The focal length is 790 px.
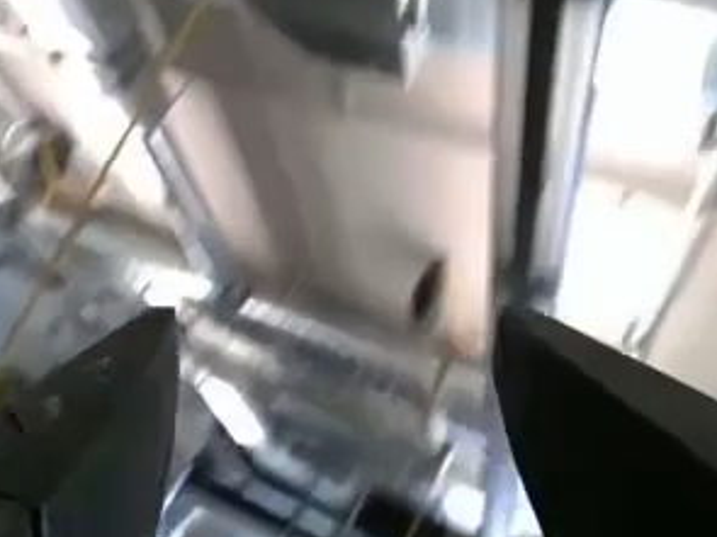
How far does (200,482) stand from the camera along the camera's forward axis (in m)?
4.888

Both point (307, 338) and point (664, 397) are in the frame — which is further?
point (307, 338)

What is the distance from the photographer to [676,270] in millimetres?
3046

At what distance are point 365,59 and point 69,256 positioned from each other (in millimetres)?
2789

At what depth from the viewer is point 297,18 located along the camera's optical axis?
258.6cm

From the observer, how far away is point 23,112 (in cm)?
357.1

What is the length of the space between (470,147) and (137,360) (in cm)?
293.7

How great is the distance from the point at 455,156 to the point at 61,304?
2.988 metres

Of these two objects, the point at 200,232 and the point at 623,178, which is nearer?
the point at 623,178

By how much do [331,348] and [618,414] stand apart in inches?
175.27

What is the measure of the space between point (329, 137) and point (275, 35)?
1.774 ft

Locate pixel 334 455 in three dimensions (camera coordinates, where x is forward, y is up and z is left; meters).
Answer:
(5.026, -1.163, 0.169)

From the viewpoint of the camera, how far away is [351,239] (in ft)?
12.154

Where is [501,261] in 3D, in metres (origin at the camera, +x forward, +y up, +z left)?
(2.410, 0.025, -0.415)

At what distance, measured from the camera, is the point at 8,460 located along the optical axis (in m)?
0.063

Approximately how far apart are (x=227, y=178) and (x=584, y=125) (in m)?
2.143

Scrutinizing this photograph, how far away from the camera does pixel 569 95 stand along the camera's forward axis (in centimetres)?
178.6

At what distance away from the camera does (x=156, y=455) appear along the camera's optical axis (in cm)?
9.5

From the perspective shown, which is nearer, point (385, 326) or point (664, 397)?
point (664, 397)

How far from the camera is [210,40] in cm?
293.2

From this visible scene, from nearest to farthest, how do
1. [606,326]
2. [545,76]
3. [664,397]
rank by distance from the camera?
1. [664,397]
2. [545,76]
3. [606,326]

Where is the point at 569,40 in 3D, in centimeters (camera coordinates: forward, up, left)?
(164.4, 46.9, -42.7)

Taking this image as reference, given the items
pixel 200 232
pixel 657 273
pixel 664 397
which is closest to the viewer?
pixel 664 397
